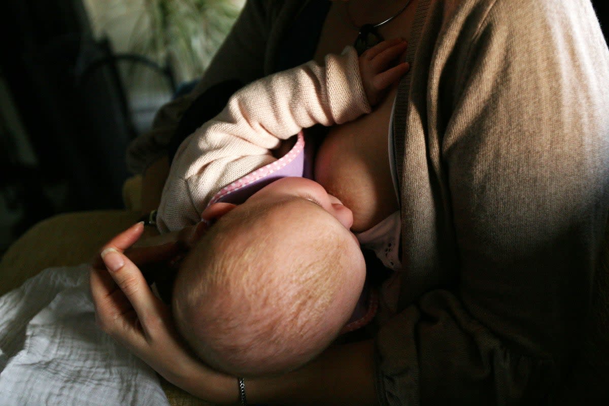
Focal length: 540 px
If I'm looking through this camera, how far away is the spot at (291,162)? Measure in centimeters. Round it. 45 centimetres
What depth does the camera see the baby at (277,227) at? Measure in centimeters. Round it. 38 centimetres
Would you say the spot at (578,246) or the spot at (264,132) is farther from the camera? the spot at (264,132)
Given 64 centimetres, is the spot at (468,348) nearer the camera than that? Answer yes or no. yes
How far apart, point to point, are the spot at (264,132) and the baby at (277,227)? Measure in centimeters. Round it. 11 centimetres
Give the 3D distance separating the spot at (468,348) and the spot at (578,246). Measure in centimeters. Round it. 10 centimetres
